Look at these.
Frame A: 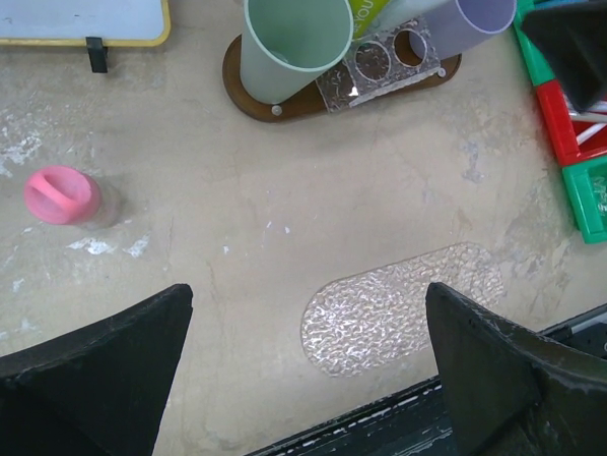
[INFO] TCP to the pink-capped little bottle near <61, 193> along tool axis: 11.4 centimeters
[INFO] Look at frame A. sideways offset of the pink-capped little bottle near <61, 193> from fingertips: Left 17.3 centimeters
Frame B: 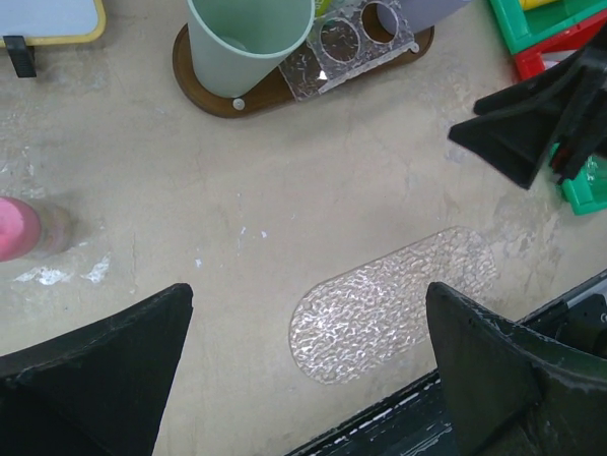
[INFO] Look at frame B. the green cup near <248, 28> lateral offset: Left 6.3 centimeters
